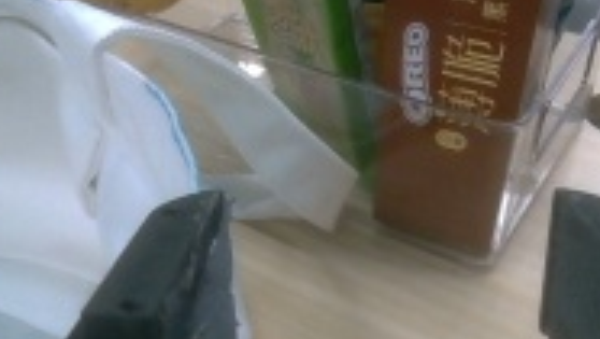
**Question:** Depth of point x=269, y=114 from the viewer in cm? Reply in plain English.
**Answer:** The estimated depth of point x=269, y=114 from the camera is 21 centimeters.

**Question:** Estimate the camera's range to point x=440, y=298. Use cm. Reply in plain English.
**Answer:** Seen from the camera, point x=440, y=298 lies at a depth of 29 centimeters.

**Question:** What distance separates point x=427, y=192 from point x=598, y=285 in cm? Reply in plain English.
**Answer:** A straight line from point x=427, y=192 to point x=598, y=285 would be 21 centimeters long.

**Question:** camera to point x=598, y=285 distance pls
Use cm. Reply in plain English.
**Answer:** The distance between the lens and point x=598, y=285 is 9 centimeters.

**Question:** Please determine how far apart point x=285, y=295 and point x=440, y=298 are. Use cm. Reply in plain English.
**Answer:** The straight-line distance between point x=285, y=295 and point x=440, y=298 is 6 centimeters.

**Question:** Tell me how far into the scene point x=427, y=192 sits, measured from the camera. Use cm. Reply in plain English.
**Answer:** The range from the camera to point x=427, y=192 is 29 centimeters.

